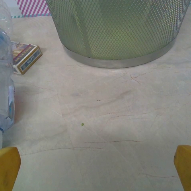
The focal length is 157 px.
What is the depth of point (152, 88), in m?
0.206
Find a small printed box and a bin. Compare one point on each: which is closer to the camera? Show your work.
Small printed box: at (26, 57), depth ≈ 25.8 cm
Bin: at (120, 27), depth ≈ 18.4 cm
Comparison: 18.4 < 25.8
Closer: bin
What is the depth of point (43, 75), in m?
0.250
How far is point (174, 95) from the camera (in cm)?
19.4
